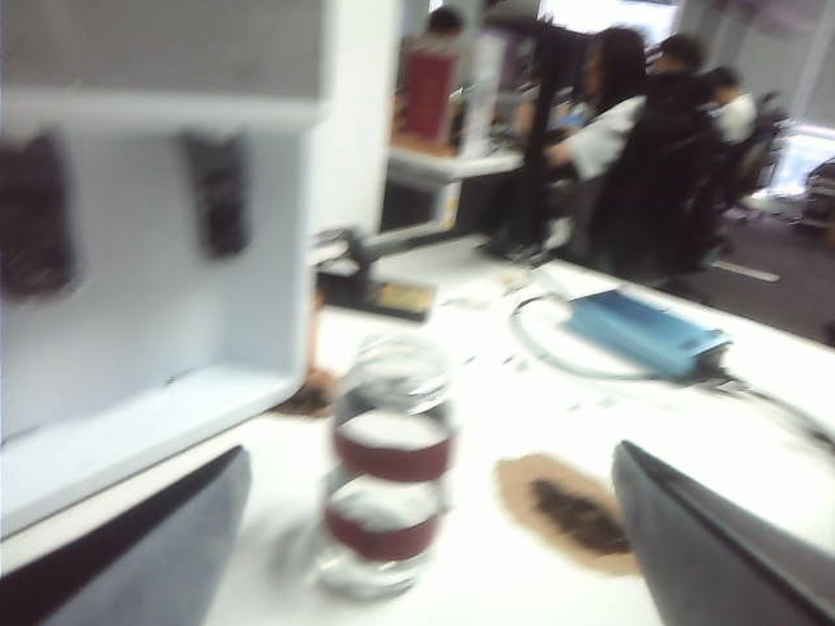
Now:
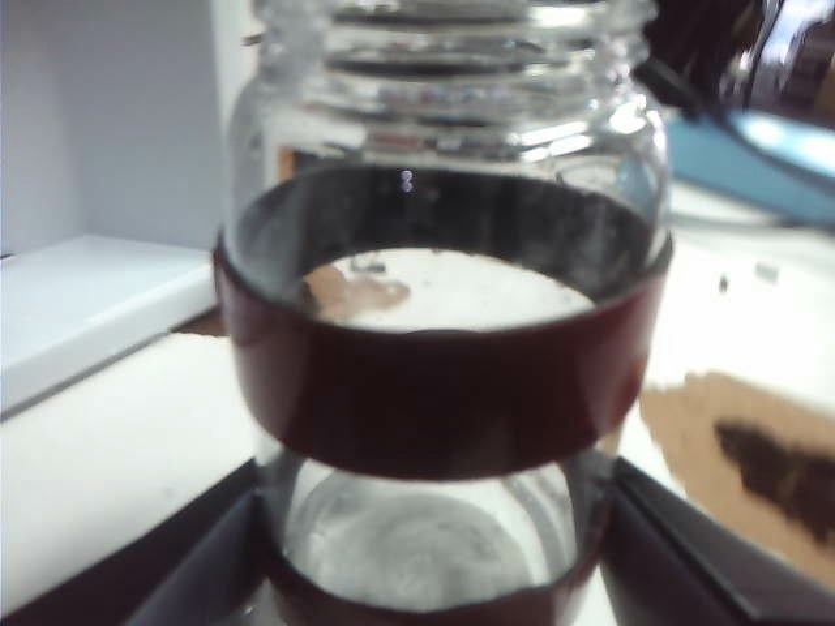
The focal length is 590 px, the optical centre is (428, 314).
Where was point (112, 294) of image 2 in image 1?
[235, 393]
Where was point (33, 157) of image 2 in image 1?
[216, 331]
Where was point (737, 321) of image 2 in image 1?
[571, 428]
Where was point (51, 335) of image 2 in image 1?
[207, 412]
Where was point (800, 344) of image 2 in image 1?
[602, 443]
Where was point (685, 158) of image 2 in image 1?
[582, 321]
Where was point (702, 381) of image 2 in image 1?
[536, 458]
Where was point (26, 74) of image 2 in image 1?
[222, 301]
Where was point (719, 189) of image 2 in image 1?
[600, 344]
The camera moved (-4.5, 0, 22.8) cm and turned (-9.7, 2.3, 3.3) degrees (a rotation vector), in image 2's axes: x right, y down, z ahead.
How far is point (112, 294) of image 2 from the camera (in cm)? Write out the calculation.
Match in image 1: (235, 393)
Lens distortion: small
Without the rotation = (235, 393) rotated by (9.7, -2.3, -3.3) degrees = (212, 305)
Shift in x = 212 − 112 = 100 px
Pixels from centre = 212 − 428 = -216 px
Depth = (focal length × move right − pixels from centre × move ahead) / shift = (590 × (-4.5) − (-216) × 22.8) / 100 = (-2655 − (-4924.8)) / 100 = 2269.8 / 100 = 22.7 cm
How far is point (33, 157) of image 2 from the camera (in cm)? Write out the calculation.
Match in image 1: (216, 331)
Lens distortion: small
Without the rotation = (216, 331) rotated by (9.7, -2.3, -3.3) degrees = (185, 243)
Shift in x = 185 − 33 = 152 px
Pixels from centre = 185 − 428 = -243 px
Depth = (focal length × move right − pixels from centre × move ahead) / shift = (590 × (-4.5) − (-243) × 22.8) / 152 = (-2655 − (-5540.4)) / 152 = 2885.4 / 152 = 19.0 cm
